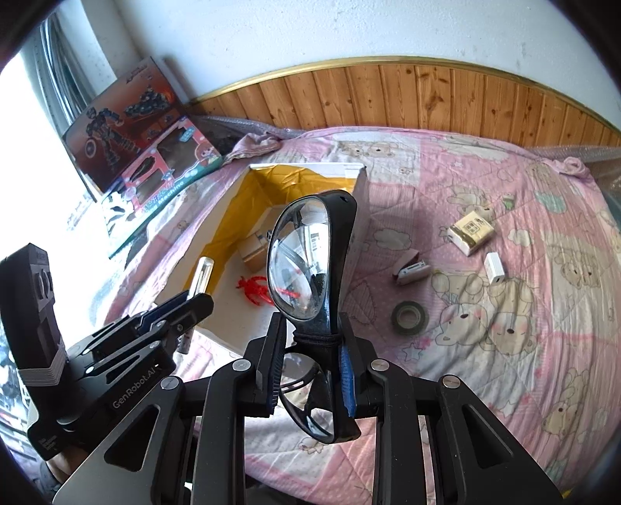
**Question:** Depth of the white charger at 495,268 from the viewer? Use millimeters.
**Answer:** 277 mm

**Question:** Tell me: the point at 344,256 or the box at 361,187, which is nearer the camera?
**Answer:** the point at 344,256

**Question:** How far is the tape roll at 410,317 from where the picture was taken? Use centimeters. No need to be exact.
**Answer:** 30 cm

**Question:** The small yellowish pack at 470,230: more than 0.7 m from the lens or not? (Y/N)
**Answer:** N

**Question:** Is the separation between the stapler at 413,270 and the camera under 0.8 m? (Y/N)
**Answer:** Y

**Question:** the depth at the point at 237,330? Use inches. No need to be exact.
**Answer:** 14 in

